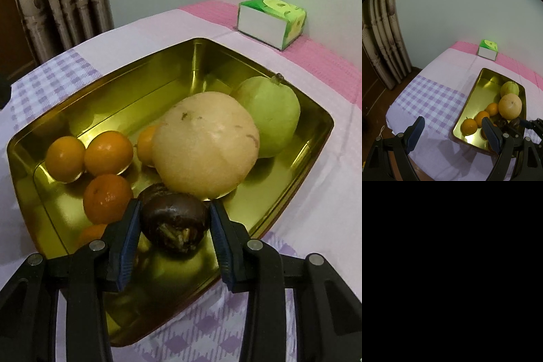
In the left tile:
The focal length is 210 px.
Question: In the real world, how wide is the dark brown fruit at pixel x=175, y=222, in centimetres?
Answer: 3.4 cm.

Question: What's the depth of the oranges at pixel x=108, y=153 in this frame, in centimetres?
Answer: 15.6 cm.

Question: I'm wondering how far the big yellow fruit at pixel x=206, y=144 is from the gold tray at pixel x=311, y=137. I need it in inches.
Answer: 5.6 in.

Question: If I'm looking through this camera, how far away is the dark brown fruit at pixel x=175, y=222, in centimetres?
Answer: 9.4 cm.

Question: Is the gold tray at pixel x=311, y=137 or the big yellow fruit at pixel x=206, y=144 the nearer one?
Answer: The big yellow fruit.

